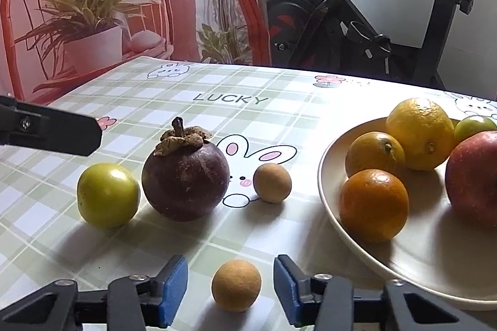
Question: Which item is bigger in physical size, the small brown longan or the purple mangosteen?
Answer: The purple mangosteen.

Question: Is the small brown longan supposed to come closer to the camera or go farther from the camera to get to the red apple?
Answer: Closer.

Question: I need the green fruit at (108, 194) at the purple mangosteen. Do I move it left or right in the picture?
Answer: Right.

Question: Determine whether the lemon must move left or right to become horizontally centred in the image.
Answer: Left.

